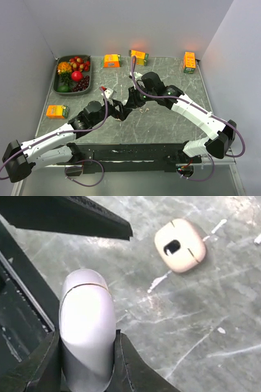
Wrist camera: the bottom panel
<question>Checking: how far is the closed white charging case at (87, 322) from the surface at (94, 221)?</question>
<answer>approximately 6.6 cm</answer>
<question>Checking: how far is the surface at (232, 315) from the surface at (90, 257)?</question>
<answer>approximately 18.0 cm</answer>
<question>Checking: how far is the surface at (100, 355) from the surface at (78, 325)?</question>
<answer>approximately 1.5 cm</answer>
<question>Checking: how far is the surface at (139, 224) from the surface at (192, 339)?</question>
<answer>approximately 14.5 cm</answer>
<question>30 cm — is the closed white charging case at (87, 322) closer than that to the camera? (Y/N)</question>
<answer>Y</answer>
